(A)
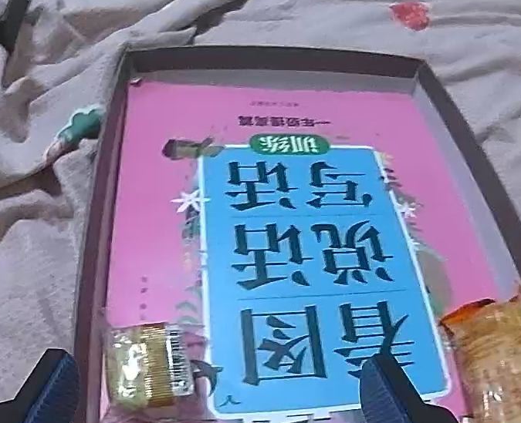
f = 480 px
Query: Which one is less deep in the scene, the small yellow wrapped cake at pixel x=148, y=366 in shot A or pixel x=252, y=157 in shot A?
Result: small yellow wrapped cake at pixel x=148, y=366 in shot A
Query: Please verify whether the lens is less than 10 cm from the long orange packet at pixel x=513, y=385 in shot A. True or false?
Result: false
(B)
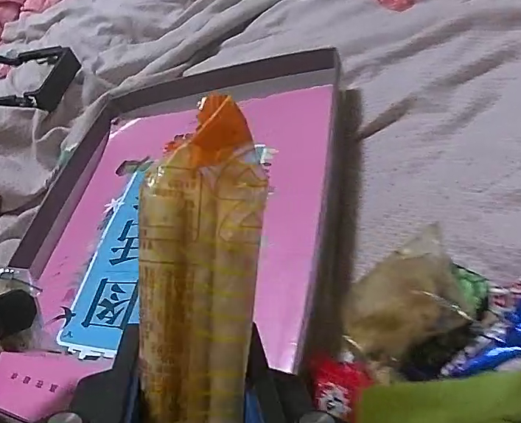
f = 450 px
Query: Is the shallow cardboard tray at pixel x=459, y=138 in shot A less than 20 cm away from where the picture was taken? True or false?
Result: false
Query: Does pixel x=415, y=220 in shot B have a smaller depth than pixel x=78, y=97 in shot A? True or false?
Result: true
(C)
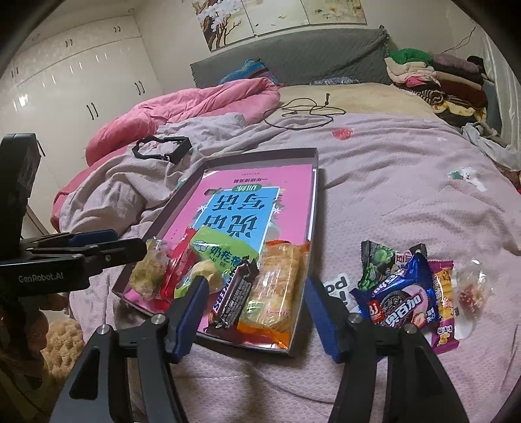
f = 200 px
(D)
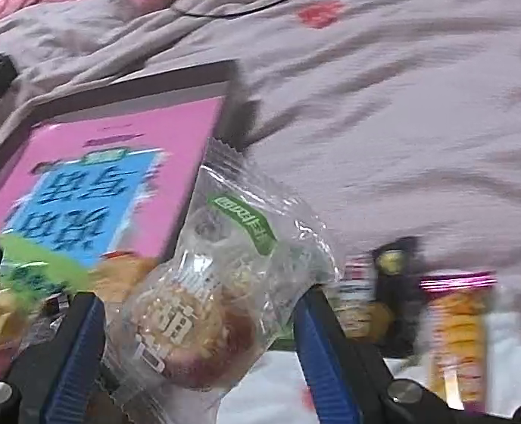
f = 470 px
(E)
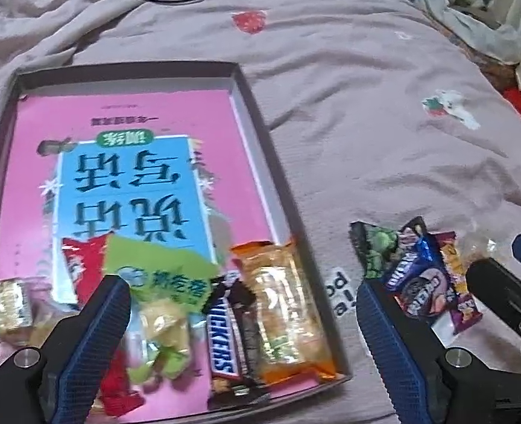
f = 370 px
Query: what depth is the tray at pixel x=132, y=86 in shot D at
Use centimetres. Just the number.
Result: 39.9
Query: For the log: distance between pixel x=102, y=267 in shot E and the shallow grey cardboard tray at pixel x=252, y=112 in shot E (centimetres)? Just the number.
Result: 19.2
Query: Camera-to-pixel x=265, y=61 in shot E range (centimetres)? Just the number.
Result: 40.8
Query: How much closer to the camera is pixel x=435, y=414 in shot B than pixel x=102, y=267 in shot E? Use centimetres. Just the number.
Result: 9.3
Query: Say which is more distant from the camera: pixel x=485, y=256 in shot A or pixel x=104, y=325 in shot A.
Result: pixel x=485, y=256 in shot A
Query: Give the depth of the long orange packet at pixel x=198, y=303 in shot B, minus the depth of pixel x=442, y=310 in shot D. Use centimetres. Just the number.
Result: -8.2
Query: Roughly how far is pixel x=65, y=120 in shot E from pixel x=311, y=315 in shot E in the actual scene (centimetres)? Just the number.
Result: 26.4
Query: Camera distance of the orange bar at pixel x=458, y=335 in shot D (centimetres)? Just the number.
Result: 16.4
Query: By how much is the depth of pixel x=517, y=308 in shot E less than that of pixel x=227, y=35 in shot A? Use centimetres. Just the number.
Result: 27.2
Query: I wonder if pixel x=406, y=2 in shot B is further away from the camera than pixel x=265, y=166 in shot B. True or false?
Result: true
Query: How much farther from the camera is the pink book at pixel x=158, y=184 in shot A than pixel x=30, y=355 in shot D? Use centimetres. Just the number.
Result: 18.1
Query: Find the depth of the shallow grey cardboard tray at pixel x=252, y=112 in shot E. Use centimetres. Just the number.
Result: 32.9
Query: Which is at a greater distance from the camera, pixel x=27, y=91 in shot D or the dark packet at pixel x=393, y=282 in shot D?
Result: pixel x=27, y=91 in shot D
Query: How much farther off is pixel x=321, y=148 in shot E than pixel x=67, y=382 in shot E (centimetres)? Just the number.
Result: 28.4
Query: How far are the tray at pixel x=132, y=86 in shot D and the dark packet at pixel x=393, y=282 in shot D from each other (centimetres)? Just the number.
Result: 30.8
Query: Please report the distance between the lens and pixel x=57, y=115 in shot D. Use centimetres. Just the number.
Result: 42.8
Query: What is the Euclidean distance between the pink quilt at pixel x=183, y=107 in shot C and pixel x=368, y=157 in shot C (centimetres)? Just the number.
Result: 87.2
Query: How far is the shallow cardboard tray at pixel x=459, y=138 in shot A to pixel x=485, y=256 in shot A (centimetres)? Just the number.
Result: 8.6
